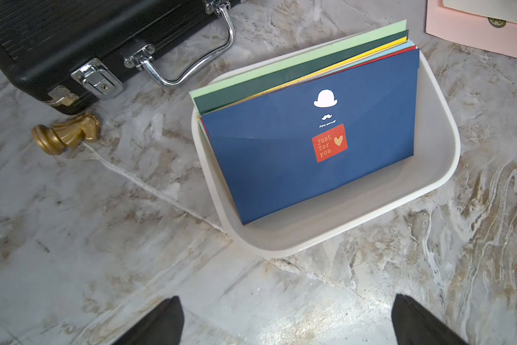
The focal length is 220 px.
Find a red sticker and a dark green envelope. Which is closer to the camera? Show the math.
Red sticker: pixel (329, 142), depth ≈ 22.5 cm
Dark green envelope: pixel (283, 76), depth ≈ 20.3 cm
Comparison: 20.3 < 22.5
Closer to the camera: dark green envelope
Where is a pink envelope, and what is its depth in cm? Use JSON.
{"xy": [487, 41], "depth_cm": 32.5}
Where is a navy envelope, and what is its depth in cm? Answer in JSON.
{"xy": [283, 170], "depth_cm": 21.8}
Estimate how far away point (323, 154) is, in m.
0.227
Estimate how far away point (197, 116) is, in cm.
18.8
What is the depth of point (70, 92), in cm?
21.1
